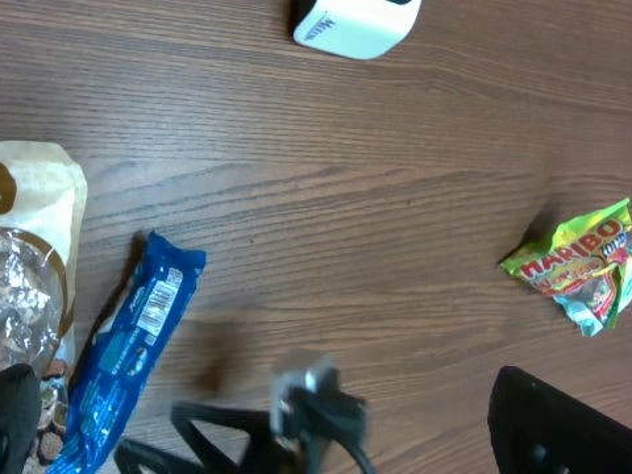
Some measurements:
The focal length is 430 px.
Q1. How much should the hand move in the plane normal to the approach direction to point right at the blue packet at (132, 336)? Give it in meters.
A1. 0.085 meters left, then 0.116 meters down.

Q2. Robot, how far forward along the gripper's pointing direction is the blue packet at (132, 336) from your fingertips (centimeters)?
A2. Approx. 16.2 centimeters.

